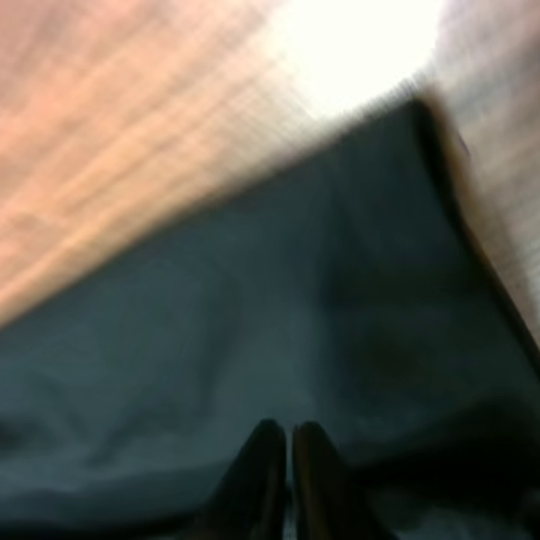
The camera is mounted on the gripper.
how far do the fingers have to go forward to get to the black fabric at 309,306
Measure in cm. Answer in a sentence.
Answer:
Looking down the gripper's axis, the fingertips are behind the black fabric at 309,306 by 5.0 centimetres.
